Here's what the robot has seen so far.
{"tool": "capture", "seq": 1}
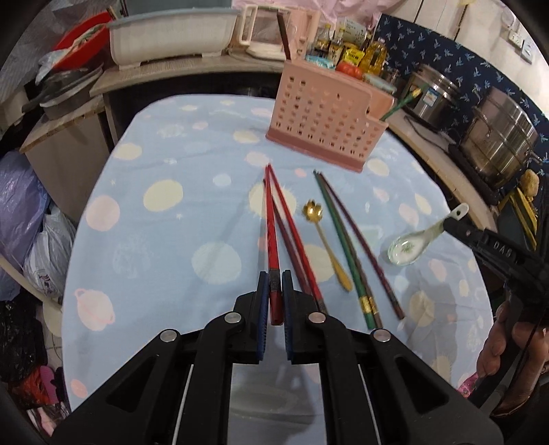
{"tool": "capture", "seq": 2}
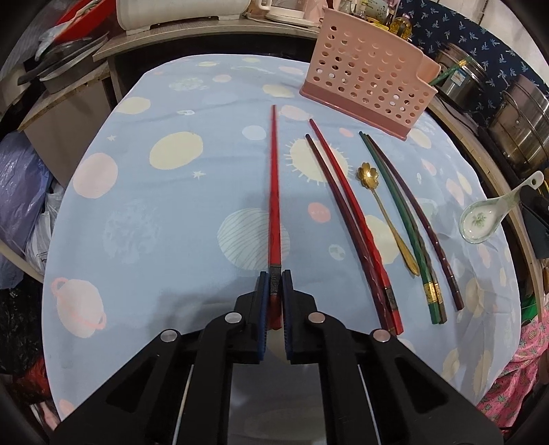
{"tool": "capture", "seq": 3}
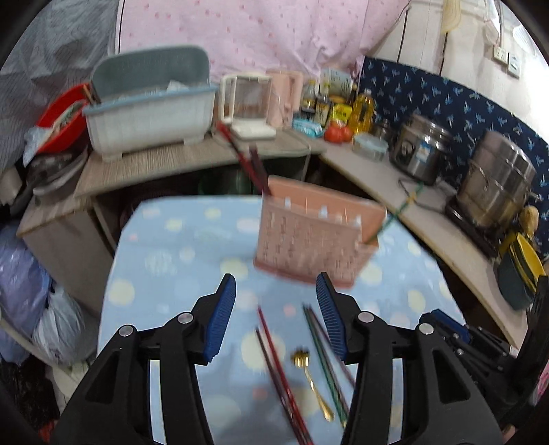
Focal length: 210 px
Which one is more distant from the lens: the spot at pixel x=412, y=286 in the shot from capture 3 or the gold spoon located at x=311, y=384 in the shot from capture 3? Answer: The spot at pixel x=412, y=286 in the shot from capture 3 is the farther one.
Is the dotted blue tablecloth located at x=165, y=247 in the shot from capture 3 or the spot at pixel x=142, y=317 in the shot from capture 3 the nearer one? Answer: The spot at pixel x=142, y=317 in the shot from capture 3, by the look of it.
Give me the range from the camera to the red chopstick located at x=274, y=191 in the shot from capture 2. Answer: It's roughly 165 mm from the lens.
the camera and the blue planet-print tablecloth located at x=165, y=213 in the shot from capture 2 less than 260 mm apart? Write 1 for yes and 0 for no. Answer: 1
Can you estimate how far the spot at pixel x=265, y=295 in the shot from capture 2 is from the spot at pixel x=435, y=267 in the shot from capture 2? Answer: 177 mm
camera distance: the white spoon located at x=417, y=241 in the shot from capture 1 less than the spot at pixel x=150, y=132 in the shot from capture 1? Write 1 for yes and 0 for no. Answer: 1
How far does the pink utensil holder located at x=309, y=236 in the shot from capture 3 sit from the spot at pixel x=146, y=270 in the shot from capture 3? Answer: Straight line: 278 mm.
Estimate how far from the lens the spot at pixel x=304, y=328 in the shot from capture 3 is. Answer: That's 285 mm.
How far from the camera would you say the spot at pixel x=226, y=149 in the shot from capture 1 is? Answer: 306 mm.
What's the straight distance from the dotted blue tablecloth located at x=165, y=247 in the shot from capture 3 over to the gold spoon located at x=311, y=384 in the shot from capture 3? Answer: Around 334 mm, point to point.
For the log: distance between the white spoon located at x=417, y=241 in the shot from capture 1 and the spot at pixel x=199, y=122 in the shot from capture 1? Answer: About 395 mm apart.
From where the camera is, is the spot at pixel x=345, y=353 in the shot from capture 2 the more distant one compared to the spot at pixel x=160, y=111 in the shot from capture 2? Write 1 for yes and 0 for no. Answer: 0
